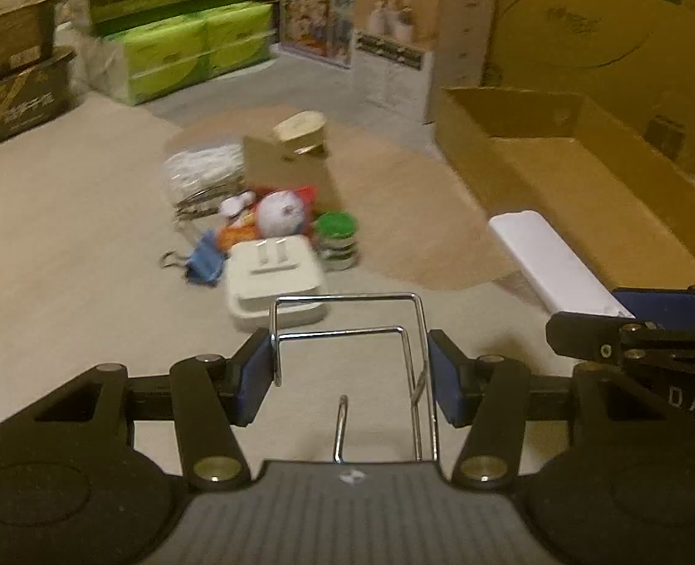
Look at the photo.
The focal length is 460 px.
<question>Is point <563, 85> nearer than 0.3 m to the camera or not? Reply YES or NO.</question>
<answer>NO</answer>
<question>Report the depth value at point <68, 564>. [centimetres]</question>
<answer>4.0 cm</answer>
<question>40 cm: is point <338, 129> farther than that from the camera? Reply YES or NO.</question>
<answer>YES</answer>
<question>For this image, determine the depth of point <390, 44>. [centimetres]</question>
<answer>48.8 cm</answer>
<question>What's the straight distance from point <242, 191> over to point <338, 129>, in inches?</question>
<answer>7.5 in</answer>
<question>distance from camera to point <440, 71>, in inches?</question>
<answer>19.0 in</answer>
